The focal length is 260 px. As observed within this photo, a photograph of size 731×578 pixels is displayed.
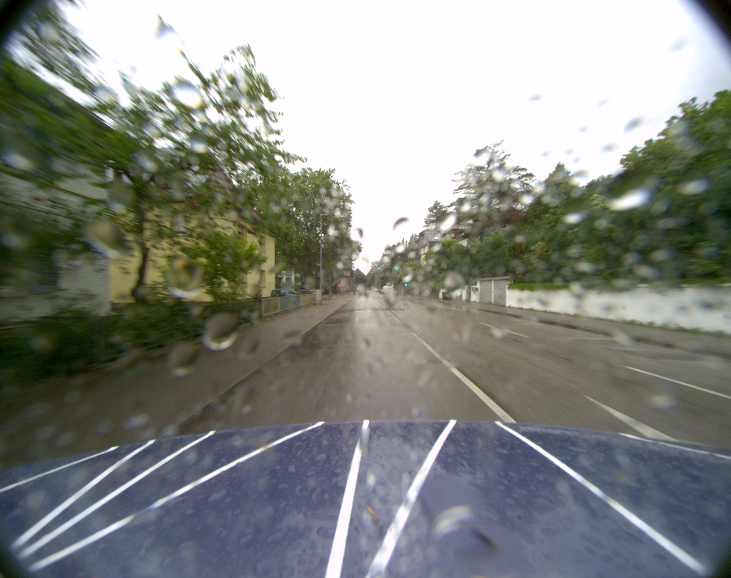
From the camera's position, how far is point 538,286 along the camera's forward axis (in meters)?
16.1

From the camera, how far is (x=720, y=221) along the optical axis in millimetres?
8040

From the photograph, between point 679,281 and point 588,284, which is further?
point 588,284

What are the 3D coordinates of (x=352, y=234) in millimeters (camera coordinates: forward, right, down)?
(34713, -1909, -7802)

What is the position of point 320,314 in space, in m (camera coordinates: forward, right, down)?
(15.97, -2.91, 1.41)

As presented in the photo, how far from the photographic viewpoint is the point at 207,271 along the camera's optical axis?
9.56 metres

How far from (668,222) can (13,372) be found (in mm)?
18315

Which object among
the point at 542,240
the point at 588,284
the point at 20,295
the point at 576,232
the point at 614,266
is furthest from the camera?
the point at 542,240

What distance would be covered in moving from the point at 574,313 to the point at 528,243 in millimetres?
6072

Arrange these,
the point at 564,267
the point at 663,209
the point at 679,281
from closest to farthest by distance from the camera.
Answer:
the point at 679,281, the point at 663,209, the point at 564,267

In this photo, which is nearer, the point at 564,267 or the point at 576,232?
the point at 576,232

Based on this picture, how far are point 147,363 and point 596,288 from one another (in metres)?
16.9

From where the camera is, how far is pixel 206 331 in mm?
7685

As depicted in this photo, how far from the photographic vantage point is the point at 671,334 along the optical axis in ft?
29.7

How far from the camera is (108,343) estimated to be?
15.3 feet

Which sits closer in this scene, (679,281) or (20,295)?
(20,295)

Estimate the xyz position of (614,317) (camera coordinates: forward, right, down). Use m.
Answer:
(11.25, 10.86, 1.12)

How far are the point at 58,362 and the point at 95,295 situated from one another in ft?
16.5

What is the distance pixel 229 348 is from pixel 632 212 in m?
16.4

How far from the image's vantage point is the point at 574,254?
1385 cm

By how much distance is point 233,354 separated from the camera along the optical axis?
6.56m

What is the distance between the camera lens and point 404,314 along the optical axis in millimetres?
14191

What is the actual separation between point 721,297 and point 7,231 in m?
16.7
